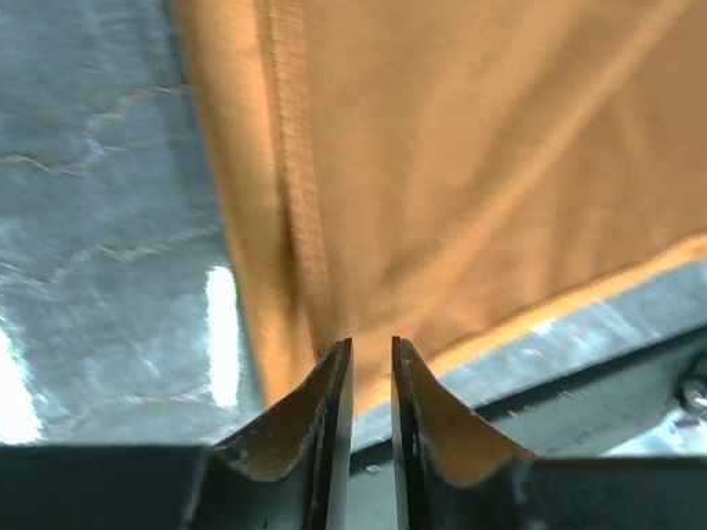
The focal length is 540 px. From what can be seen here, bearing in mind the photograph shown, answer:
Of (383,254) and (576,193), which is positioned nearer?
(383,254)

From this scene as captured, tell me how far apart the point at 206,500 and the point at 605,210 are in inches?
8.39

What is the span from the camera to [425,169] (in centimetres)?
15.5

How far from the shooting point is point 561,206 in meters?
0.198

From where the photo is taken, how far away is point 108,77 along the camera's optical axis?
105mm

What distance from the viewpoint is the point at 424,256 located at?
0.576 feet

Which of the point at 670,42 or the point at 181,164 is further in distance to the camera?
the point at 670,42

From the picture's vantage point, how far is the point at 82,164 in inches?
4.43

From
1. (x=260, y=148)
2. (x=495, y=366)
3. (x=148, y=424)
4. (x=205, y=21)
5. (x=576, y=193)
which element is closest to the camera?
(x=205, y=21)

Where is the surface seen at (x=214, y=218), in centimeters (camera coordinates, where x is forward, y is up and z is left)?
(13.4, 1.1, 3.4)

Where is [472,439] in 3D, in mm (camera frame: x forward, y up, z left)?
(80, -27, -18)

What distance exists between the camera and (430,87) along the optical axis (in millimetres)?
140

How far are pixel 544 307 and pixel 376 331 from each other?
8.9 centimetres

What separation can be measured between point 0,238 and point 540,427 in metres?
0.299

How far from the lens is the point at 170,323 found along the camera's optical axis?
0.147 m

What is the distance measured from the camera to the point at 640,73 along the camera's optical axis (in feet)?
0.574

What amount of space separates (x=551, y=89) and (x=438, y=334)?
97 mm

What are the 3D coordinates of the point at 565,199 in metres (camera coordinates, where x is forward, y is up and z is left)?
(0.196, 0.024, -0.078)

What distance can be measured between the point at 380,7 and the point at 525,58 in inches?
1.98

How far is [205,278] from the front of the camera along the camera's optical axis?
144 mm

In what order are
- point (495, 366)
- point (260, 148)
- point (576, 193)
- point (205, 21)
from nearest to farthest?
1. point (205, 21)
2. point (260, 148)
3. point (576, 193)
4. point (495, 366)

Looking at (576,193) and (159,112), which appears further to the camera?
(576,193)

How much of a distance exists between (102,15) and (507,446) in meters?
0.100
